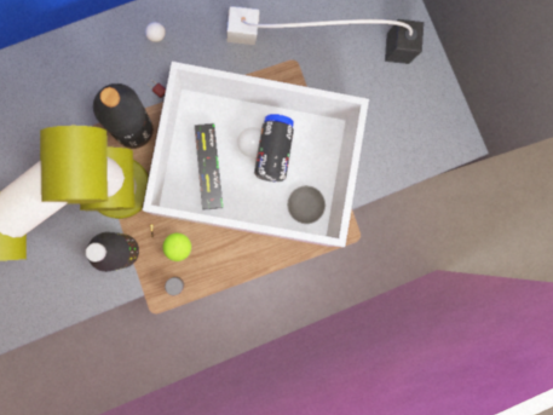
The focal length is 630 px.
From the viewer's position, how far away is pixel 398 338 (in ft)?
5.00

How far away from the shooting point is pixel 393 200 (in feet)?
7.33

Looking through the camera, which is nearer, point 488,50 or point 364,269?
point 488,50

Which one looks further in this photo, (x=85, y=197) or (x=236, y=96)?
(x=236, y=96)

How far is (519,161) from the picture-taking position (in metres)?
2.29

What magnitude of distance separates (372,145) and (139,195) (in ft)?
1.75

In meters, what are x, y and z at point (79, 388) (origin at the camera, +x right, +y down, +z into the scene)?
(-0.655, 0.602, 2.099)

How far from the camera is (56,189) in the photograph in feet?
3.12

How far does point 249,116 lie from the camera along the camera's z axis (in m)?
1.42

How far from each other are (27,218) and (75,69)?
19.92 inches

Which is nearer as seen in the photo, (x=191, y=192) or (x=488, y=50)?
(x=488, y=50)

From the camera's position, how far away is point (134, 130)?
122.0cm

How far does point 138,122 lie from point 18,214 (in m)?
0.30

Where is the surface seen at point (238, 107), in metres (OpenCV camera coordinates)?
(-0.085, -0.227, 1.419)

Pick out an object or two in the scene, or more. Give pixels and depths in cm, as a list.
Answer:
- bowl (306, 205): 141.6 cm
- ball (248, 142): 135.1 cm
- box (208, 166): 136.7 cm
- jar (274, 148): 130.0 cm

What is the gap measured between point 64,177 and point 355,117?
0.63m

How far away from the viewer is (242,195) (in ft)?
4.62

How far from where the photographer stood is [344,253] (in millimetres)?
2207
